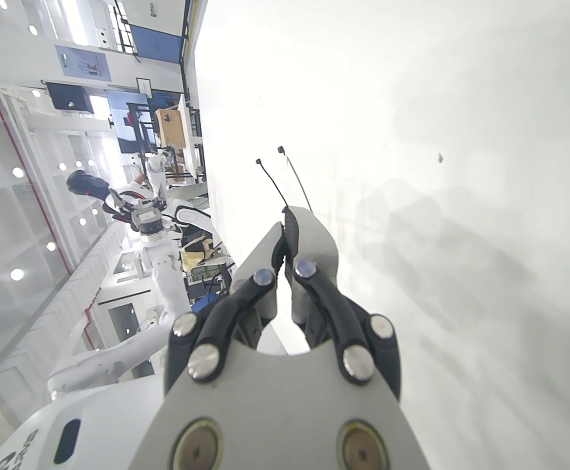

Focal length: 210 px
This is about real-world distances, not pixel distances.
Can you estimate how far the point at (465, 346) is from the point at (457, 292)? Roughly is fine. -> 3 cm
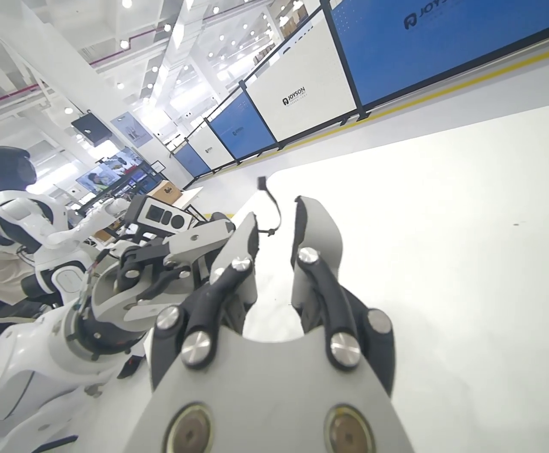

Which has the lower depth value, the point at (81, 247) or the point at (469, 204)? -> the point at (469, 204)
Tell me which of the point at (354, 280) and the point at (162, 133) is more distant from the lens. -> the point at (162, 133)
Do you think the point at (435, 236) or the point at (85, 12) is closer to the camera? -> the point at (435, 236)
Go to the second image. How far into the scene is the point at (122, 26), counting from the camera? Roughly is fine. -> 441 cm
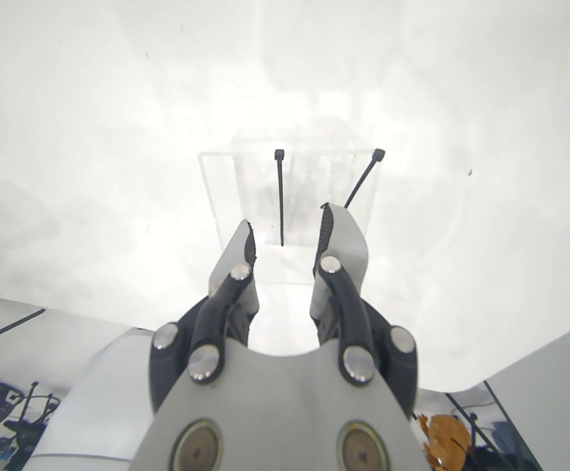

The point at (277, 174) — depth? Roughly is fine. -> 14 cm
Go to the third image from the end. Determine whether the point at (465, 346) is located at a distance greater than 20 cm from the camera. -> no
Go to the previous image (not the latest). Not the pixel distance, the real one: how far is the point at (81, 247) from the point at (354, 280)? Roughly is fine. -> 171 cm
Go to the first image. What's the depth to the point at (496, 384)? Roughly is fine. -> 10 cm
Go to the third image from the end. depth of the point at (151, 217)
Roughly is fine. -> 60 cm
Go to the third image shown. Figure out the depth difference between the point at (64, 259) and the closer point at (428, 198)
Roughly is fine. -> 7 cm
